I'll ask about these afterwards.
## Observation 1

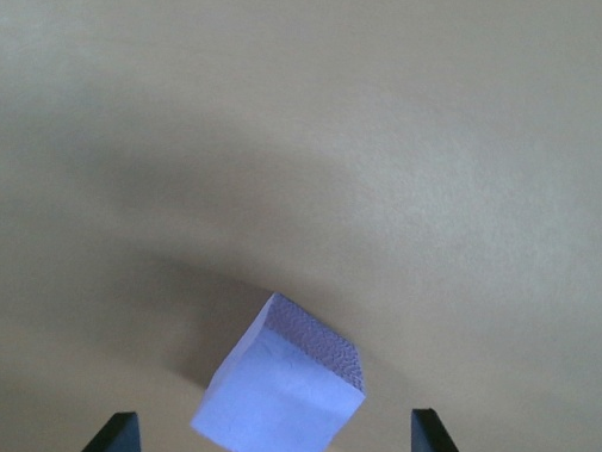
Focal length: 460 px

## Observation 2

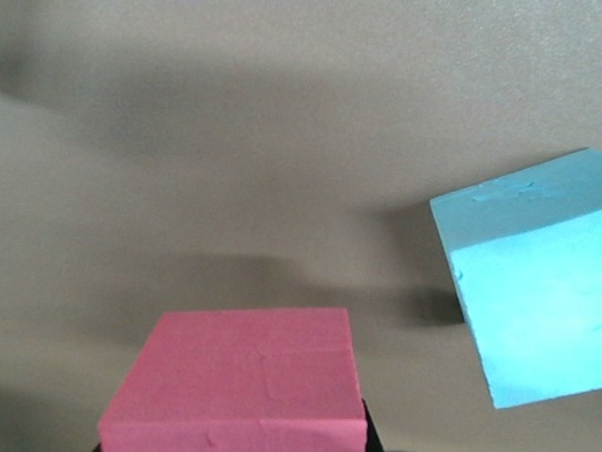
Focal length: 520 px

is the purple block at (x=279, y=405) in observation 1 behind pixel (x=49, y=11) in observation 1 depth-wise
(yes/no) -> No.
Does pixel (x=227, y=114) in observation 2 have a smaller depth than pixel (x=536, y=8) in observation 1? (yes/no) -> Yes.
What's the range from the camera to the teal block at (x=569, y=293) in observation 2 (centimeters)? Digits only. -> 15.1
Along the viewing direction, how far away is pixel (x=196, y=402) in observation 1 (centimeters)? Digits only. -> 27.0
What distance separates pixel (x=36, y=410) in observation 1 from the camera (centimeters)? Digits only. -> 27.3
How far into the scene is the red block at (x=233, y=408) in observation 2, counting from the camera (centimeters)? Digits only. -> 11.2
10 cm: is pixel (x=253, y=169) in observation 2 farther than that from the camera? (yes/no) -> Yes.
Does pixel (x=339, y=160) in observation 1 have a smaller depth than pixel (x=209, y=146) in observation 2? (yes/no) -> No.
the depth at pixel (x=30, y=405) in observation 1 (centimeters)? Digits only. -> 27.2
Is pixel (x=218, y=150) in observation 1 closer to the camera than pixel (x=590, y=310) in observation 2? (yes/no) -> No.
